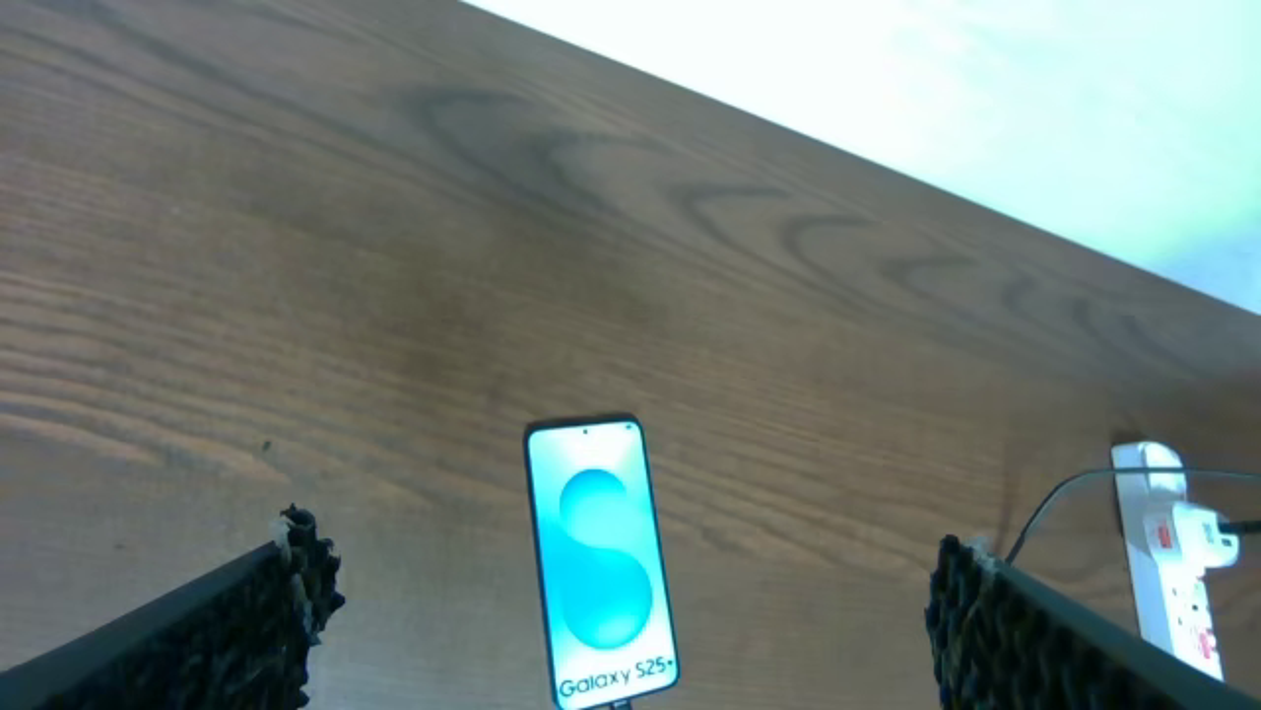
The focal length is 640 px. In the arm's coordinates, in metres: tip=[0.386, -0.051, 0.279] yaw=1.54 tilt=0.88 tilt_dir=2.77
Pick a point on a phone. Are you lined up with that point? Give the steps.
Phone: at (597, 539)
Where the gripper would land if lowered straight down: (434, 587)
Offset right in the image ≈ 0.088 m
Offset up in the image ≈ 0.028 m
Image right, in the arm's axes = (cos(yaw), sin(yaw)) = (cos(1.54), sin(1.54)) = (0.031, 1.000)
Image up, in the arm's axes = (-sin(yaw), cos(yaw)) = (-1.000, 0.031)
Move = offset right · image right + offset up · image up = 0.088 · (0.031, 1.000) + 0.028 · (-1.000, 0.031) = (-0.025, 0.089) m
New position = tip + move = (0.386, -0.051) + (-0.025, 0.089) = (0.361, 0.038) m
Distance to move = √((-0.025)² + 0.089²) = 0.092 m
Lined up (within 0.02 m)? 0.092 ≥ 0.02, so no
